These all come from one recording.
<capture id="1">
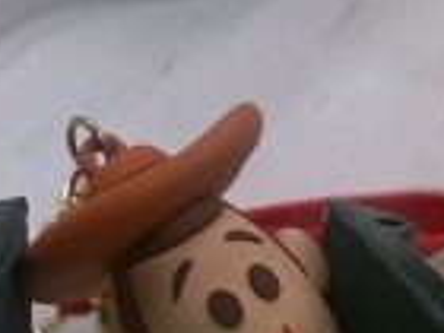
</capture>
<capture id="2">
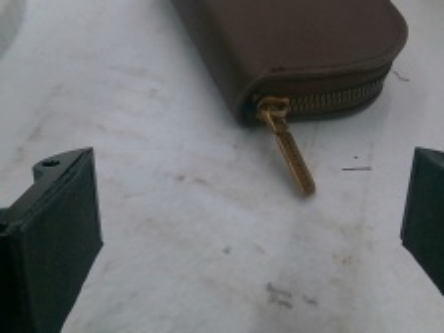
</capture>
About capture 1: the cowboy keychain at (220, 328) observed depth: 7 centimetres
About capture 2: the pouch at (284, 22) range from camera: 17 centimetres
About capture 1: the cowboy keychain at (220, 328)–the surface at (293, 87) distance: 16 centimetres
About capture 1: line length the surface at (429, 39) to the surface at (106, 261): 20 centimetres
